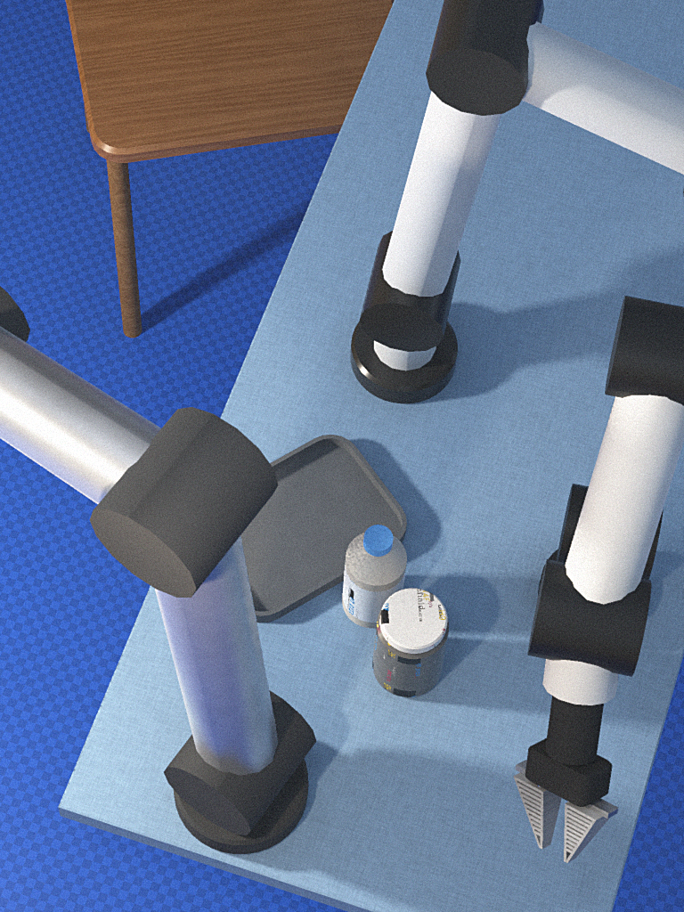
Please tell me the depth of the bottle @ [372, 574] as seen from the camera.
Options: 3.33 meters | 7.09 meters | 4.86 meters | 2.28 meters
2.28 meters

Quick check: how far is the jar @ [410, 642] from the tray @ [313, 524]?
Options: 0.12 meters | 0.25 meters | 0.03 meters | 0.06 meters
0.25 meters

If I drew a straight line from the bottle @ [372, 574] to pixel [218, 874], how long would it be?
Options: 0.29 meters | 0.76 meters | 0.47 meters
0.76 meters

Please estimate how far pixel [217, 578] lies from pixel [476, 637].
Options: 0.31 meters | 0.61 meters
0.61 meters

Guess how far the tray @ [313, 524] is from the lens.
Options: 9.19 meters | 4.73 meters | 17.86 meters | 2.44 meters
2.44 meters

